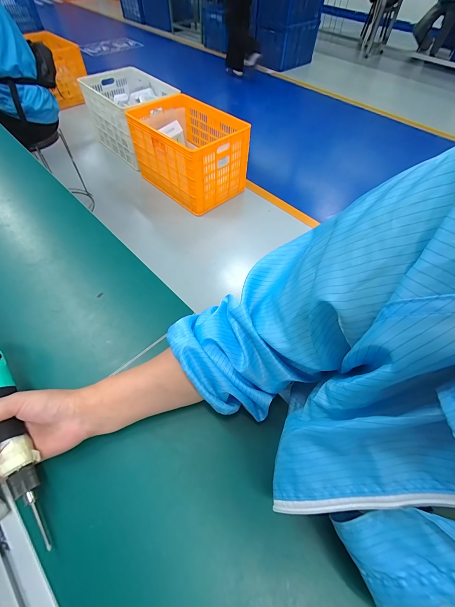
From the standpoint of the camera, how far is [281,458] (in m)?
0.254

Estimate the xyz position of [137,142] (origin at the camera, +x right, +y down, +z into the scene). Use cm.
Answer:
(-52.7, -94.7, 157.8)

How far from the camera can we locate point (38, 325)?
0.411 m

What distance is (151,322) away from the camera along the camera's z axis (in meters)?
0.414

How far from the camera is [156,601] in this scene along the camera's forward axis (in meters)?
0.256

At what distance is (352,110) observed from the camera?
2.099m

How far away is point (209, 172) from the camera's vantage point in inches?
56.74

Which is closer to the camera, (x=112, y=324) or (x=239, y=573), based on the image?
(x=239, y=573)

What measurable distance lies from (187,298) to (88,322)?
1073 mm

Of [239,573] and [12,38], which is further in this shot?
[12,38]

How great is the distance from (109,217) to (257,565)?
1.693 m

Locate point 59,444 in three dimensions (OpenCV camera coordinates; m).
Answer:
(-0.183, 0.153, 0.291)

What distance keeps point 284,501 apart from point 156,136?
5.235ft

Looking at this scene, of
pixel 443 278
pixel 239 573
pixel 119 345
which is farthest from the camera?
pixel 119 345

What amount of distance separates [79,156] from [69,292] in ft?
7.836

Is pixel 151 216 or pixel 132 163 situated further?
pixel 132 163

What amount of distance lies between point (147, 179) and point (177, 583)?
1.882 metres

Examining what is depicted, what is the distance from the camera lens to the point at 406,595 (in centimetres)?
19.3

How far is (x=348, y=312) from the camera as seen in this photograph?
0.578ft

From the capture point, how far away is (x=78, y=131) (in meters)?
2.117

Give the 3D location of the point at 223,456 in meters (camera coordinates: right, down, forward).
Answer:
(-0.004, 0.180, 0.317)

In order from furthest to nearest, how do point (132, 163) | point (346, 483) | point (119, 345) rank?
point (132, 163), point (119, 345), point (346, 483)

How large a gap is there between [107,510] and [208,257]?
1.314 metres
